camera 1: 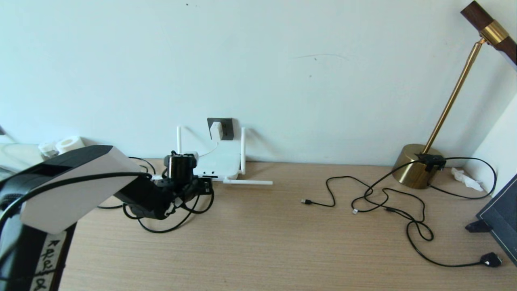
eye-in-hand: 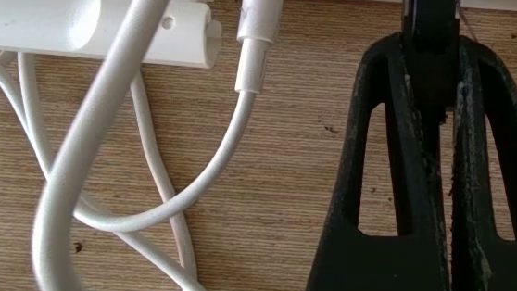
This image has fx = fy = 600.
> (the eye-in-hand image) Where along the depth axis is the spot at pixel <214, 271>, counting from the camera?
13.9 cm
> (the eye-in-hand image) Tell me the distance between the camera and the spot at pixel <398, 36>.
11.6 cm
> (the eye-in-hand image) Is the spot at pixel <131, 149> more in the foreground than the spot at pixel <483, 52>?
No
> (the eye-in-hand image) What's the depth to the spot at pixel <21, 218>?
14.8 cm
